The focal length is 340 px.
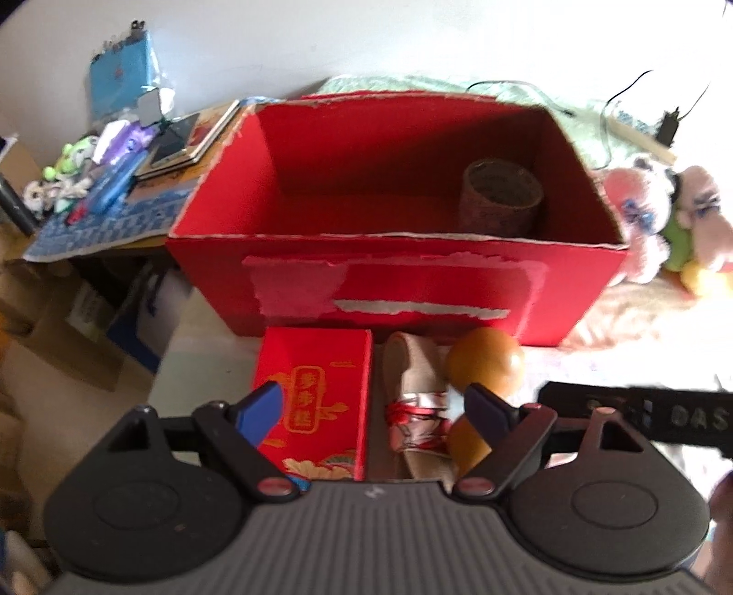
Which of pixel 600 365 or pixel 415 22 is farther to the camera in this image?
pixel 415 22

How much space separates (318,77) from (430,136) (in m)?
0.50

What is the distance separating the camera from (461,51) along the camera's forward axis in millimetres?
534

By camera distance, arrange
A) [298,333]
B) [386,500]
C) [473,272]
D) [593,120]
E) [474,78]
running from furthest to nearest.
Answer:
[474,78] > [593,120] > [298,333] > [473,272] > [386,500]

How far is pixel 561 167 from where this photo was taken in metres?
0.24

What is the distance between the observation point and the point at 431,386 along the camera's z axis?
22.6 centimetres

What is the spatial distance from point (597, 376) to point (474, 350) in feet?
0.45

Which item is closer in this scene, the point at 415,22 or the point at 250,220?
the point at 250,220

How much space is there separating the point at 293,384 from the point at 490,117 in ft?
0.96

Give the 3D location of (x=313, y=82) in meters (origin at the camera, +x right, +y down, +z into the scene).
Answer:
(-0.142, -0.496, 0.635)

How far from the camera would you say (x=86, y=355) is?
3.046 ft

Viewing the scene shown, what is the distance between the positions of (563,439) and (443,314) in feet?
0.51

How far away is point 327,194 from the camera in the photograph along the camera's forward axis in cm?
38.4

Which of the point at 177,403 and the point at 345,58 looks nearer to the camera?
the point at 177,403

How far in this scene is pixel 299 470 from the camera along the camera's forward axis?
194mm

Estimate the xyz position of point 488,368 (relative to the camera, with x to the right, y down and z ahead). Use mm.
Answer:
(72, 41, 211)

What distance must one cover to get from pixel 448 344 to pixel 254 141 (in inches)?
10.35

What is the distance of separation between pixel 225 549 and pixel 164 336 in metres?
0.99

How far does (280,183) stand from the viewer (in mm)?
371

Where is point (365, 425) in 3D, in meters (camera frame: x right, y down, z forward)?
(-0.007, 0.079, 0.212)

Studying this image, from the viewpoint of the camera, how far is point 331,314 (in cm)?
24.3

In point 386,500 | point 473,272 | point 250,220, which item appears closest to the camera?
point 386,500

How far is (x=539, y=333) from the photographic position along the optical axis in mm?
249
